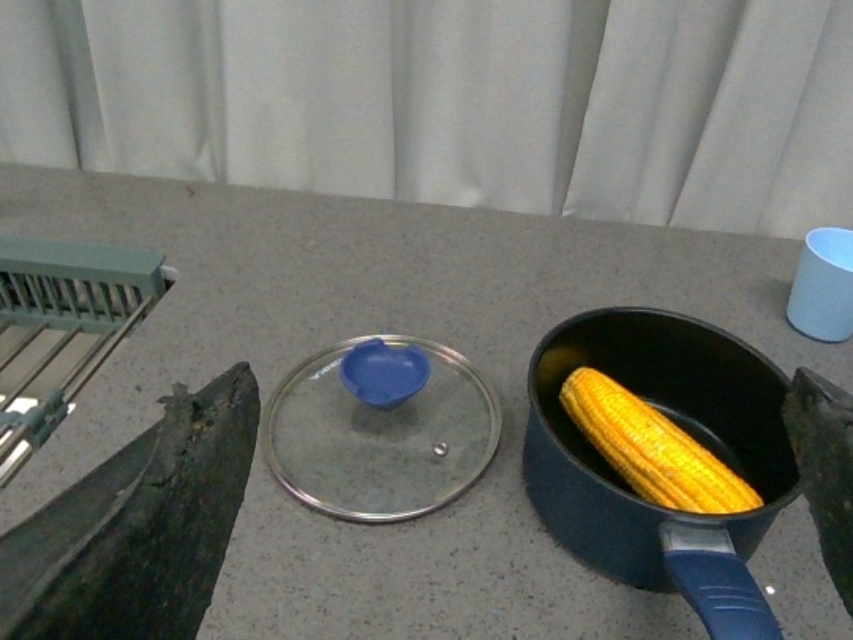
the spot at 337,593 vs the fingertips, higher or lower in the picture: lower
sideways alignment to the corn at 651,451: right by 10.4 centimeters
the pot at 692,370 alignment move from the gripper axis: right by 15.6 centimeters; down by 21.8 centimeters
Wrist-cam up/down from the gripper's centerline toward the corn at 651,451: down
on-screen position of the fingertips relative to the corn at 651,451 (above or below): above
